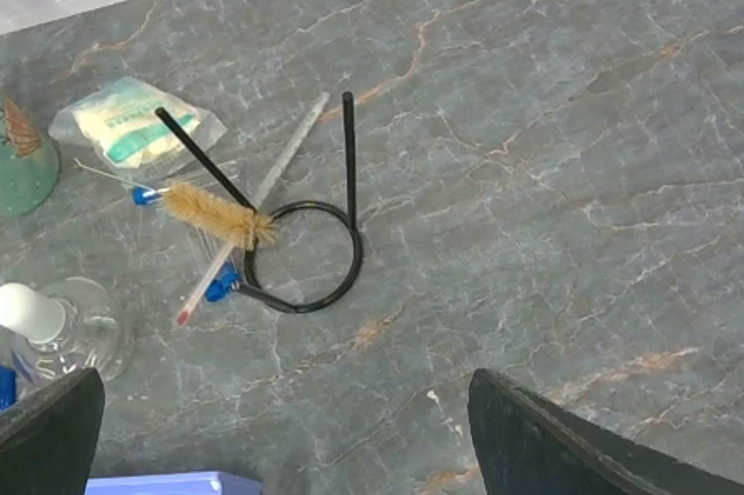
Prompt: Would you need to subtract from the white stopper's x-coordinate to reach the centre's x?
Response: no

Prompt: With columns numbered from the right edge, is the column shift that would bring the white stopper to the centre positive or negative?
Response: negative

